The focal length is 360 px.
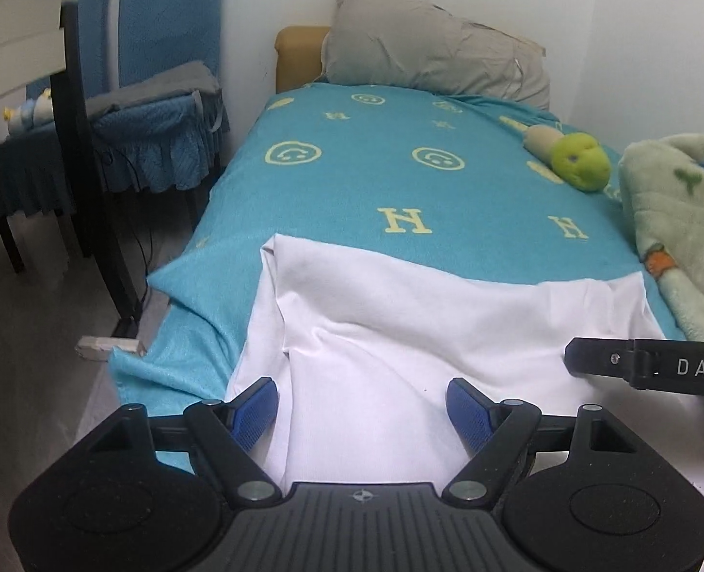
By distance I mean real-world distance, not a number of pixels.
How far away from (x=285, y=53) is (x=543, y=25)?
910mm

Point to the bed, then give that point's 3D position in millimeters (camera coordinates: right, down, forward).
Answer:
[360,188], at (9, -104, 375)

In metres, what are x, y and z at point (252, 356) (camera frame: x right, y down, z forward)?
(-0.045, 0.032, 0.157)

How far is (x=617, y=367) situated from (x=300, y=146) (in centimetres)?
45.2

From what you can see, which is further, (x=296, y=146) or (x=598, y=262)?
(x=296, y=146)

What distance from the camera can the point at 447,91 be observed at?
0.858 metres

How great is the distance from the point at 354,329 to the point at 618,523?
0.456 feet

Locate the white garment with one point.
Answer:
(408, 328)

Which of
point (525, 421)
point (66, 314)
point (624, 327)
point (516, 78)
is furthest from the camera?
point (516, 78)

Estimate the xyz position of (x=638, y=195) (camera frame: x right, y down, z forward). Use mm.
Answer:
(371, -123, 351)

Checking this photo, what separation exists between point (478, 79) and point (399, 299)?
3.064 feet

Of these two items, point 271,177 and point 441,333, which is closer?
point 441,333

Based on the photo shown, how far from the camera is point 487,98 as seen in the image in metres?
0.848

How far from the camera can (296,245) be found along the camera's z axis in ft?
0.584

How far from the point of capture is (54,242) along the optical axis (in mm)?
929

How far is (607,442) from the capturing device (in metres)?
0.071

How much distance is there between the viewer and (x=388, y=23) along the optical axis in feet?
2.573

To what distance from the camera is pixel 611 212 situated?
0.458 m

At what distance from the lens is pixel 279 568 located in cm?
4.0

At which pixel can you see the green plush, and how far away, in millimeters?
(581, 160), 498 millimeters
